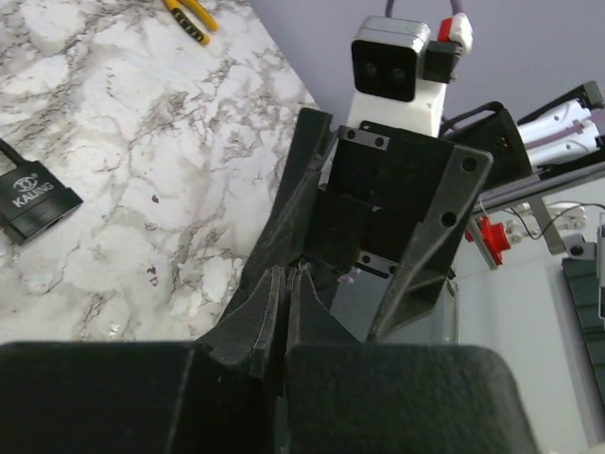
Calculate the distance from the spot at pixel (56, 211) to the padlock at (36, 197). Around 1.7 cm
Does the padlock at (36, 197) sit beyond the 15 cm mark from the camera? Yes
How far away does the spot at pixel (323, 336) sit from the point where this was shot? Around 8.1 cm
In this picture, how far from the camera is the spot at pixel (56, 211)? Around 29.4 cm
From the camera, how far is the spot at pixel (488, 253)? Around 141.5 cm
